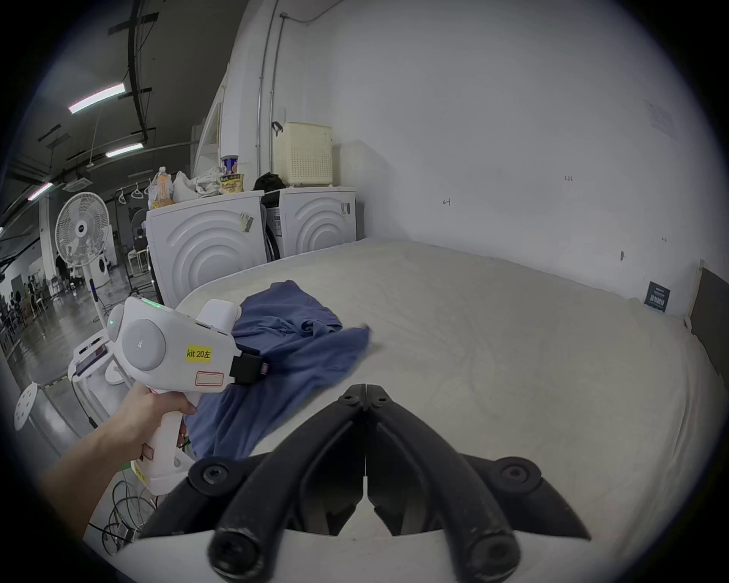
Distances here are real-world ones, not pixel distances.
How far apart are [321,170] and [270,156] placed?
702mm

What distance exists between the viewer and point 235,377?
0.206m

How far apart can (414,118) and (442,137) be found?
240 millimetres

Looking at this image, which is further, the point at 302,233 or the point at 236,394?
the point at 302,233

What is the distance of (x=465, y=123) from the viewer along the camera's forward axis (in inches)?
32.73

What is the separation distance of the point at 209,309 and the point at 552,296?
82.6 centimetres

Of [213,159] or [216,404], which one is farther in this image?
[213,159]

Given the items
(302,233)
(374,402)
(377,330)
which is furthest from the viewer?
(302,233)

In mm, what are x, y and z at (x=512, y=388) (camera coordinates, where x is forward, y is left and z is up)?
(250, -219, -142)

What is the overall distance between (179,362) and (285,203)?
3.440ft

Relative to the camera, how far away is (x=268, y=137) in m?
1.519

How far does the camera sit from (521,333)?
364mm

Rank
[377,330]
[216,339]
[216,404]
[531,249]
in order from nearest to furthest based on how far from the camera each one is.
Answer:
[216,339]
[216,404]
[377,330]
[531,249]

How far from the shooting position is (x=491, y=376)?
27.8 centimetres

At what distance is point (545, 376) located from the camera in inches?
9.93

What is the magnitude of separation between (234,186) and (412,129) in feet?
3.466

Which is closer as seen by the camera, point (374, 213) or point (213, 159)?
point (374, 213)

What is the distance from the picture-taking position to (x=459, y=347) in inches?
13.70

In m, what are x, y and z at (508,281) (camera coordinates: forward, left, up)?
(0.629, -0.491, 0.035)

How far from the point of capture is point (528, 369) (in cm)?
27.6

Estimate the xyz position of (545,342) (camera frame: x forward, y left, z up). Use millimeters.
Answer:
(327, -363, -102)

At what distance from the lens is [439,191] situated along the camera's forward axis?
1091mm

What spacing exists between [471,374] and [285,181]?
1.482 meters
